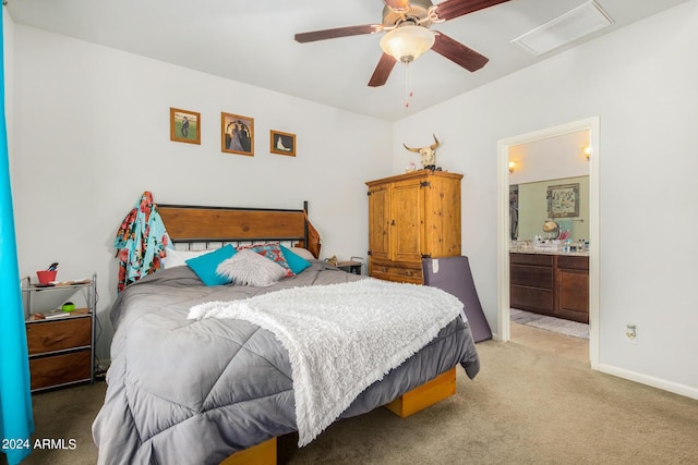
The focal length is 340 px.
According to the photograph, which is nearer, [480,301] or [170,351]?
[170,351]

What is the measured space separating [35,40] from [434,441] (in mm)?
4024

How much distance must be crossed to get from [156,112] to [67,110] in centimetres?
65

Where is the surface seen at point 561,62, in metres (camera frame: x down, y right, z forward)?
(-1.53, 1.91, 3.07)

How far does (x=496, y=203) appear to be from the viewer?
11.8 ft

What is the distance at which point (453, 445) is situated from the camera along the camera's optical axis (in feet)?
5.90

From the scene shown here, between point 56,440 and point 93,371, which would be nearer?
point 56,440

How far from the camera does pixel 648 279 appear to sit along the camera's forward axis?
101 inches

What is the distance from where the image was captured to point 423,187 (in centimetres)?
374

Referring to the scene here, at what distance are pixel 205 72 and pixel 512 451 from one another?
12.8 feet

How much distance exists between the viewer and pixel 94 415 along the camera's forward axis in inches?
82.6

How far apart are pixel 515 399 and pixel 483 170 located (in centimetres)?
233

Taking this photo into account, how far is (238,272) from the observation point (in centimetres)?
266

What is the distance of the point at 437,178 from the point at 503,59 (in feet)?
4.12

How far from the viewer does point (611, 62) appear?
9.05ft

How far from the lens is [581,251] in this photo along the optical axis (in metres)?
4.41

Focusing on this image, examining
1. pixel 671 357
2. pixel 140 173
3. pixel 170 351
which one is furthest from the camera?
pixel 140 173

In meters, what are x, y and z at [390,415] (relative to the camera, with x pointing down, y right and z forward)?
(1.12, 0.26, 2.08)

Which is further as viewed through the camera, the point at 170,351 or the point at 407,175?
the point at 407,175

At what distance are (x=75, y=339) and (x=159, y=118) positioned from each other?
199cm

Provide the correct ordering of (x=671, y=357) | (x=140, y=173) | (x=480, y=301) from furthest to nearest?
(x=480, y=301)
(x=140, y=173)
(x=671, y=357)

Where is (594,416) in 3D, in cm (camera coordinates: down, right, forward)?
(113, 151, 209)

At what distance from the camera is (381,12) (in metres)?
2.42
